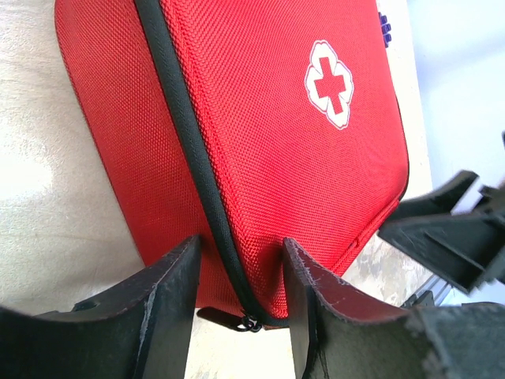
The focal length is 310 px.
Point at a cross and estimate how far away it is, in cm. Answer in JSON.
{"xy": [330, 86], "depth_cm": 20.1}
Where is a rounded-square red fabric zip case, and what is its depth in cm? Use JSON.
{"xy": [245, 121], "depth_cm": 13.7}
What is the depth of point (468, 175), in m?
0.310
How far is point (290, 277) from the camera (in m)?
0.110
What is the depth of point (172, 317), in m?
0.091
